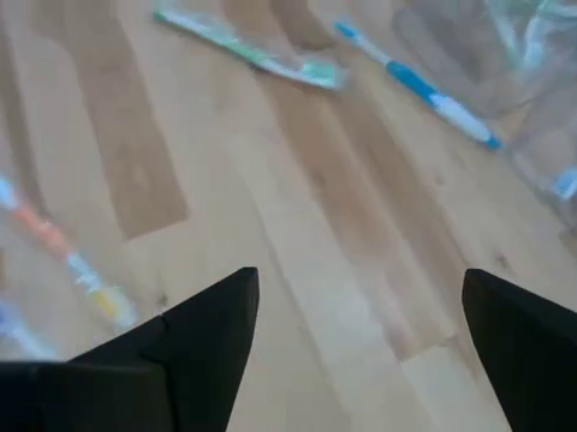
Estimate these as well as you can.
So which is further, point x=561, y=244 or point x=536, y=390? Of the pair point x=561, y=244 and point x=536, y=390, the one farther out is point x=561, y=244.
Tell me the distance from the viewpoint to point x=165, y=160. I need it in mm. The camera is separated from point x=165, y=160 by 300 mm.
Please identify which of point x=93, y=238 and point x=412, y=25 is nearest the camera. Between point x=93, y=238 and point x=412, y=25, the one closer to the camera is point x=93, y=238.
